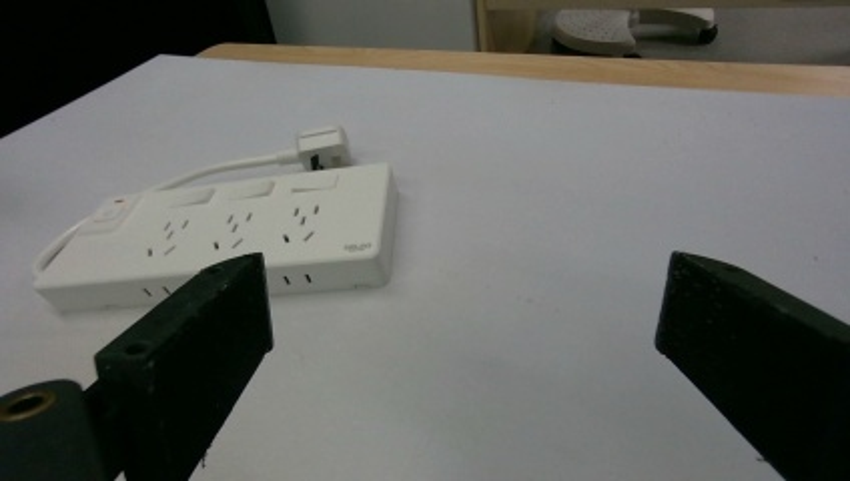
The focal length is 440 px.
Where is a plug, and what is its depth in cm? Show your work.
Pixel: (323, 143)
Edges: (300, 152), (347, 144)
Apparent size = sqrt((347 - 300)^2 + (152 - 144)^2) = 48 px
True size ≈ 3.4 cm
Distance from the camera = focal length * true size / apparent size = 440 * 3.4 / 48 = 31.2 cm
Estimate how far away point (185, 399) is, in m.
0.065
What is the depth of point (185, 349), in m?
0.066
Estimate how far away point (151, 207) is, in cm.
29.4
